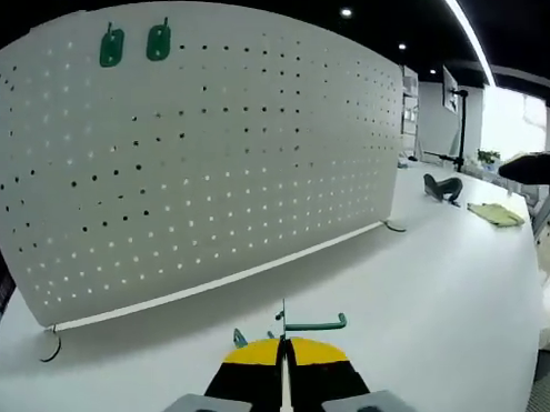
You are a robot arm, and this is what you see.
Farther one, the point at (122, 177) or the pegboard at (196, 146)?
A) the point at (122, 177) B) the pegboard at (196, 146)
B
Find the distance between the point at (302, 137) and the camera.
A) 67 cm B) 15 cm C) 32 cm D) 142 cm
C
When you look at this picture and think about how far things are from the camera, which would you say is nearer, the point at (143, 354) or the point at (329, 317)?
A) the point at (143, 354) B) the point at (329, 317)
A
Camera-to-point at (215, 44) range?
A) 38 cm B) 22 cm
B
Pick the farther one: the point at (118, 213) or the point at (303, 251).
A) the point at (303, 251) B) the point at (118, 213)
A
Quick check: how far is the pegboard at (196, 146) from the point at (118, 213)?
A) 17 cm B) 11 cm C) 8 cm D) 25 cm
B
